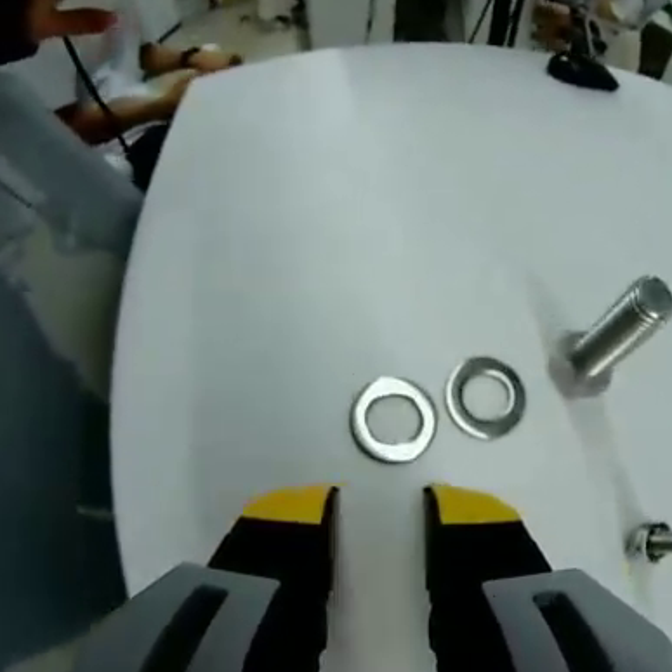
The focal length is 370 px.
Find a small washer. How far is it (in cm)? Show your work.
Location: (386, 388)
Endpoints: (393, 377), (393, 462)
Size in the image = 462 - 377 = 85 px
Physical size ≈ 3.5 cm
Distance from the camera = focal length × physical size / size in the image = 370 × 3.5 / 85 = 15.2 cm
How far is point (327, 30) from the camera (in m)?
1.507
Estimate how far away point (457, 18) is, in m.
1.527
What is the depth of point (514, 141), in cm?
23.9
